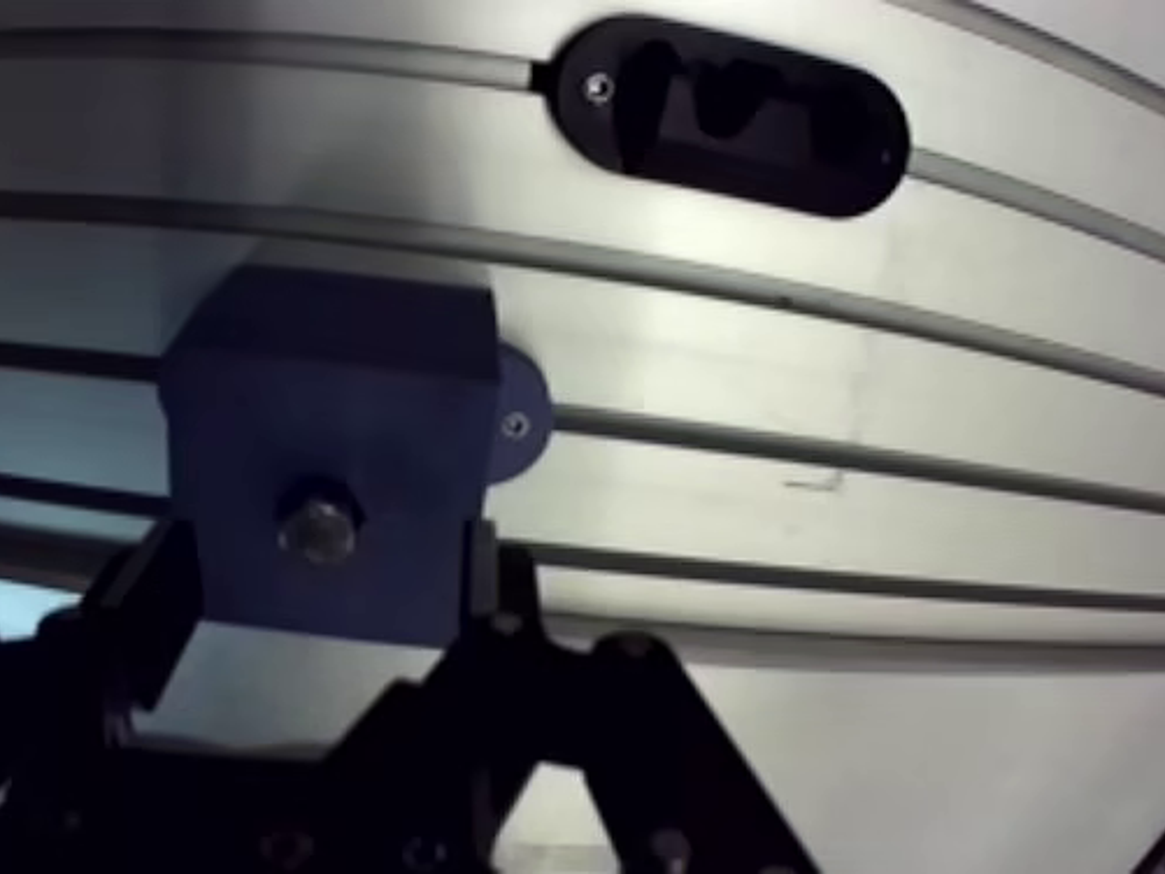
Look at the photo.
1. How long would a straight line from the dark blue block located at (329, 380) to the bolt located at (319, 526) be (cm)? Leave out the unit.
3.3
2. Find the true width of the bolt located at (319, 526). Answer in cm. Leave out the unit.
1.6
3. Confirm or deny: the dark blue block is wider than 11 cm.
No
